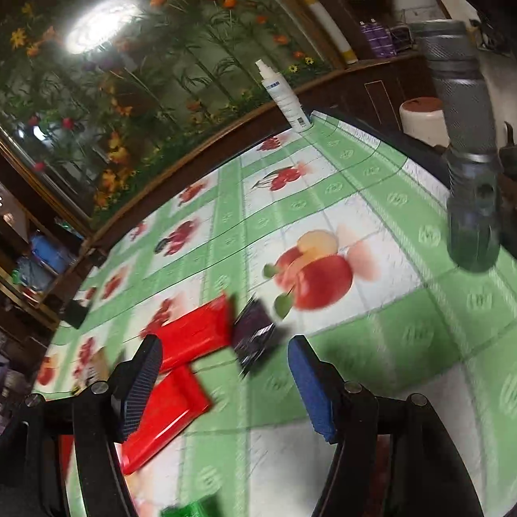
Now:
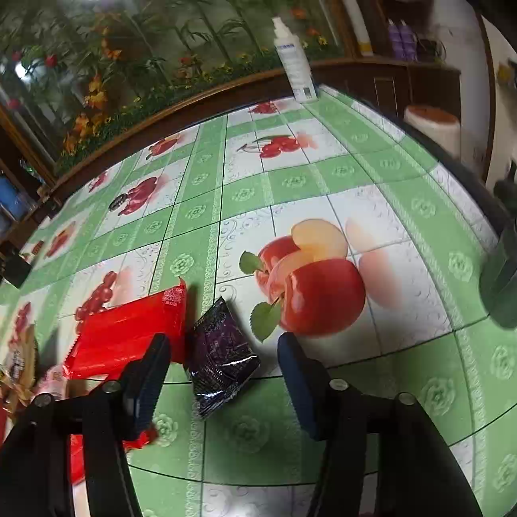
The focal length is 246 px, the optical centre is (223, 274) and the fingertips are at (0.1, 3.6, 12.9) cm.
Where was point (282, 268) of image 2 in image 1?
[292, 269]
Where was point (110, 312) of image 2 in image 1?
[167, 327]
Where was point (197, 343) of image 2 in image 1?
[236, 331]
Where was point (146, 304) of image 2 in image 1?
[196, 314]
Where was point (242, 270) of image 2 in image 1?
[265, 277]
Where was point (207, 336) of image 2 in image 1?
[244, 324]
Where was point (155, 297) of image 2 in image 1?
[202, 308]
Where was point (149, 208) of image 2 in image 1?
[190, 246]
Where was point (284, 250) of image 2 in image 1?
[293, 257]
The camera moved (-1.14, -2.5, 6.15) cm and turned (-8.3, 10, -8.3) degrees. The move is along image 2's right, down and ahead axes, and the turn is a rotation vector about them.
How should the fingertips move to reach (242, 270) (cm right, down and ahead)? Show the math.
Match in image 1: (265, 277)
Lens distortion: small
Corrected for the turn = (265, 277) rotated by (8.3, -10, 8.3) degrees = (224, 244)
Shift in y = 244 − 270 = -26 px
Pixels from centre = 244 − 274 = -30 px
Depth = (focal length × move down − pixels from centre × move ahead) ÷ shift = (246 × (-2.5) − (-30) × 6.15) ÷ (-26) = (-615 − (-184.5)) ÷ (-26) = -430.5 ÷ (-26) = 16.6 cm
Right of the camera = (x − centre x) × depth ÷ focal length = (242 − 223) × 16.6 ÷ 246 = 1.3 cm
Down from the camera = (y − centre y) × depth ÷ focal length = (270 − 274) × 16.6 ÷ 246 = -0.3 cm
From the fingertips = (right, down, depth) − fingertips = (1.3, -0.3, 16.6) − (0.1, 3.6, 12.9) = (1.2, -3.9, 3.7) cm
Between the fingers? no
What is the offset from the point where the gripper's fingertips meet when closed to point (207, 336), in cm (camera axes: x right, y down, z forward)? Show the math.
Match in image 1: (244, 324)
Lens distortion: small
Corrected for the turn = (244, 324) rotated by (8.3, -10, 8.3) degrees = (196, 287)
Shift in y = 287 − 336 = -49 px
Pixels from centre = 287 − 274 = 13 px
Depth = (focal length × move down − pixels from centre × move ahead) ÷ shift = (246 × (-2.5) − 13 × 6.15) ÷ (-49) = (-615 − 79.95) ÷ (-49) = -694.95 ÷ (-49) = 14.2 cm
Right of the camera = (x − centre x) × depth ÷ focal length = (207 − 223) × 14.2 ÷ 246 = -0.9 cm
Down from the camera = (y − centre y) × depth ÷ focal length = (336 − 274) × 14.2 ÷ 246 = 3.6 cm
From the fingertips = (right, down, depth) − fingertips = (-0.9, 3.6, 14.2) − (0.1, 3.6, 12.9) = (-1.0, 0.0, 1.3) cm
Between the fingers? maybe
